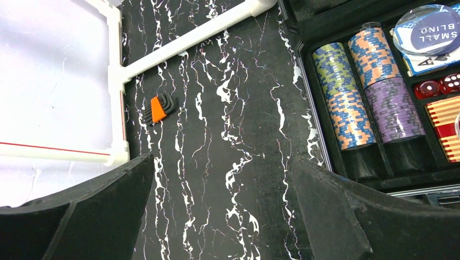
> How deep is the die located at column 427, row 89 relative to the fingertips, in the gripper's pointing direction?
~12.0 centimeters.
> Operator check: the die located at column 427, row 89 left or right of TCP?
Right.
